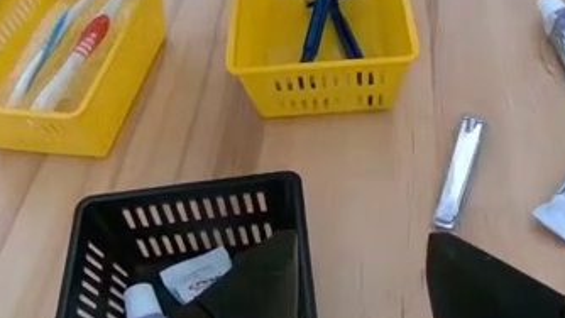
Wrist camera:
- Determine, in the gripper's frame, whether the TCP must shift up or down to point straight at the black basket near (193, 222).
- Down
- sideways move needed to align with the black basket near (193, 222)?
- 7.4 cm left
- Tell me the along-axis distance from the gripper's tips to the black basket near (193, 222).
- Roughly 16.2 cm
